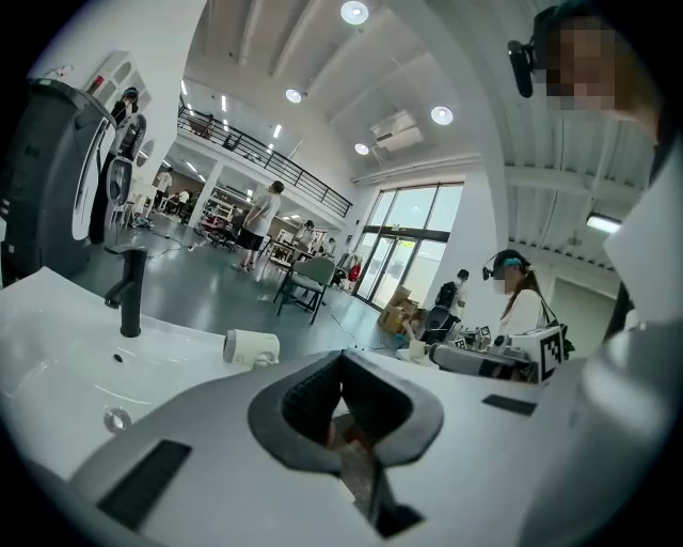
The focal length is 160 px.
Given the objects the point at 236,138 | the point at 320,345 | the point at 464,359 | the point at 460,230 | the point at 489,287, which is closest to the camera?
the point at 464,359

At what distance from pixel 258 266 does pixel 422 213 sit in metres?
4.796

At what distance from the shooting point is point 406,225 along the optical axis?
4764 millimetres

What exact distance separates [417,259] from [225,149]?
685.1cm

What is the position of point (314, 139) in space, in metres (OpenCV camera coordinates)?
(-1.010, -5.297, 5.319)

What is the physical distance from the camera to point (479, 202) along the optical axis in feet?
9.414

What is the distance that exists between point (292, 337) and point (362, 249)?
4823 mm

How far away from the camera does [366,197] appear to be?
6181 millimetres

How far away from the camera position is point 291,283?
174.8 cm

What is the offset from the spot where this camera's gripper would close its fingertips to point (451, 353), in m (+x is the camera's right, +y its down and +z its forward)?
(0.116, 0.036, 0.035)

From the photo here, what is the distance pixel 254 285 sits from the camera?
2218mm

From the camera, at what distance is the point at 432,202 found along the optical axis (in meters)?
4.222

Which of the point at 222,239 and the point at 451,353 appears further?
the point at 222,239

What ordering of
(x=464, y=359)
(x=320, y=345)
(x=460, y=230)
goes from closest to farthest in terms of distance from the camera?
(x=464, y=359)
(x=320, y=345)
(x=460, y=230)

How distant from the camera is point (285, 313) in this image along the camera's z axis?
1834 mm

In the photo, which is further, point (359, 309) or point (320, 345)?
point (359, 309)

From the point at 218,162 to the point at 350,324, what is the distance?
596.3 cm

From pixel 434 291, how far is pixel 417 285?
774 mm

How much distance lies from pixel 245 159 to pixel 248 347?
20.042 feet

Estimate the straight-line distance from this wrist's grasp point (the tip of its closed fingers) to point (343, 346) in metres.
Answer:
1.709

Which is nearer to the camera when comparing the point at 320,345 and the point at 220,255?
the point at 320,345

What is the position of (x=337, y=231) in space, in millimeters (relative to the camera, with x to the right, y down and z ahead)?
(-81, -1765, 6848)

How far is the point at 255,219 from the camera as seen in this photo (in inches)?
97.09

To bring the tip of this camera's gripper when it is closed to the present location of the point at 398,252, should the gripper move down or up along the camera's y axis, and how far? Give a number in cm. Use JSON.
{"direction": "up", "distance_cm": 64.6}

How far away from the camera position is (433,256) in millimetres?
3889

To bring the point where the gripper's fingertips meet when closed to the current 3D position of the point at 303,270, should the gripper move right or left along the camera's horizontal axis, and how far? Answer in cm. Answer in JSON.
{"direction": "left", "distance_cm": 38.6}

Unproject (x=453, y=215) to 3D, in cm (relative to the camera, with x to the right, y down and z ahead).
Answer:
(306.6, -153.4, 369.6)
